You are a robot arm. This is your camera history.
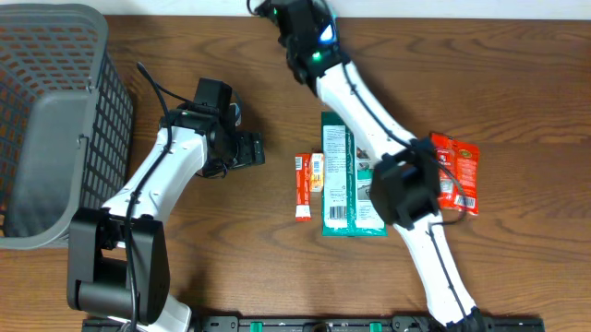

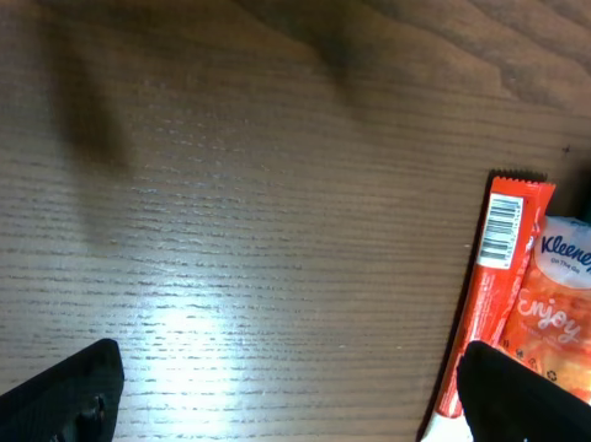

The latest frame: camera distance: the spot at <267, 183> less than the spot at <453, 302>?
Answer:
Yes
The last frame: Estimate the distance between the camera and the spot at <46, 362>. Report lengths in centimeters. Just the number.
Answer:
14.7
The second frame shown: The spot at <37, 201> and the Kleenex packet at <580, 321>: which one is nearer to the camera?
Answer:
spot at <37, 201>
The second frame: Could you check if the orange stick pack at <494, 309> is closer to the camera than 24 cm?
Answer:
Yes
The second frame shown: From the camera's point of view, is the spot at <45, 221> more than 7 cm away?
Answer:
Yes
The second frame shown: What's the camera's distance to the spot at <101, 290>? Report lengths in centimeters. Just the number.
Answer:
14.5
